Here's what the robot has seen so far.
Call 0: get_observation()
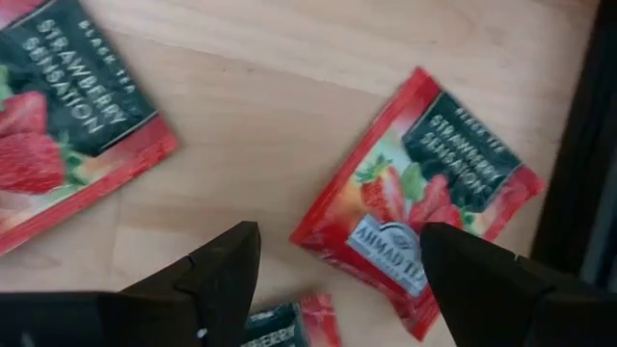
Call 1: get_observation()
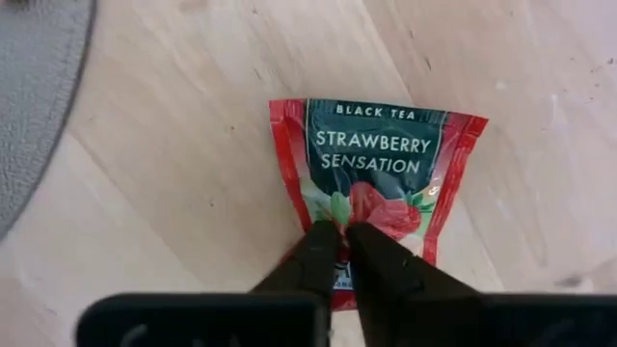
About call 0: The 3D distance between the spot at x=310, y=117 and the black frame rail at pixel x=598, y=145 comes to 10.5 centimeters.
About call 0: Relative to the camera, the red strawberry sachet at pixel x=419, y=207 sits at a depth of 11.3 centimeters.
